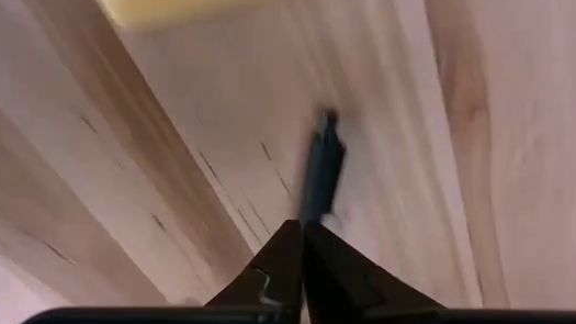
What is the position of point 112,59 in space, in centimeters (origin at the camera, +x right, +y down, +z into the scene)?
(-5.4, -3.1, 10.8)

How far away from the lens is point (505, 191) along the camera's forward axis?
15.3 cm

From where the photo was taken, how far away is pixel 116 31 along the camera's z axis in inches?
4.12

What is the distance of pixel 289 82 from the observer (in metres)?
0.119

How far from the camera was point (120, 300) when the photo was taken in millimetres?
147

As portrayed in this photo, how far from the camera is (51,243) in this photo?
13.1 centimetres

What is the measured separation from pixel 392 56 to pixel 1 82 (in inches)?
4.86

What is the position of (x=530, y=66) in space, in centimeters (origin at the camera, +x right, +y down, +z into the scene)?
(8.6, -3.4, 13.0)

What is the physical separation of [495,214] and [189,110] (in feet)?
0.449

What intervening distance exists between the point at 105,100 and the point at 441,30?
11.2 cm

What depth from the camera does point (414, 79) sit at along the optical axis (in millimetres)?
125

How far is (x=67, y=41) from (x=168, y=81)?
30 millimetres

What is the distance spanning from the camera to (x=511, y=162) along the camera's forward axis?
14.7 cm

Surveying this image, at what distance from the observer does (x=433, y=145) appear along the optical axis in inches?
5.43

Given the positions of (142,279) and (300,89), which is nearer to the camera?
(300,89)

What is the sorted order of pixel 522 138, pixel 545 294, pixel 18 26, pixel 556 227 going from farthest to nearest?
pixel 545 294
pixel 556 227
pixel 522 138
pixel 18 26

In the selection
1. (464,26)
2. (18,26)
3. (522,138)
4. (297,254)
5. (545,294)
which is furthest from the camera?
(545,294)

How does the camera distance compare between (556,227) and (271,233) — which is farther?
(556,227)

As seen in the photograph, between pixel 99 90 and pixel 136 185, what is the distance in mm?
35

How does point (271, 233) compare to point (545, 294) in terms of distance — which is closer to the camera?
point (271, 233)

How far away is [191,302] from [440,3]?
5.90 inches

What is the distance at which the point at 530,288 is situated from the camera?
0.601 feet

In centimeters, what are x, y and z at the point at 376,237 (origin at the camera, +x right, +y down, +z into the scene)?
(3.8, 3.3, 15.4)
